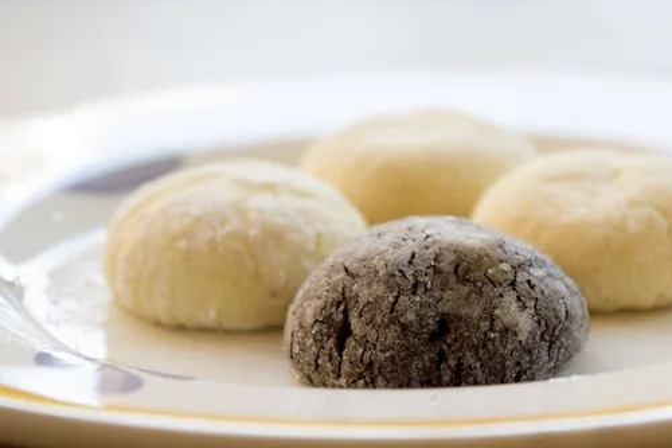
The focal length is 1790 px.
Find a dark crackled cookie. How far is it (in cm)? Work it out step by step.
Pixel: (434, 311)
Opposite edges: (289, 316), (585, 303)
Size in pixels = sqrt((585 - 289)**2 + (316 - 303)**2) = 296 px
Actual size ~ 4.4 cm
Distance from the camera = focal length * actual size / size in pixels = 1790 * 4.4 / 296 = 26.6 cm
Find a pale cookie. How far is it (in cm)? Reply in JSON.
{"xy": [624, 225], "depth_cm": 30.0}
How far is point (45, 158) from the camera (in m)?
0.362
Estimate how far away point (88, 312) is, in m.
0.308
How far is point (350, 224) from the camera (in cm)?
31.0
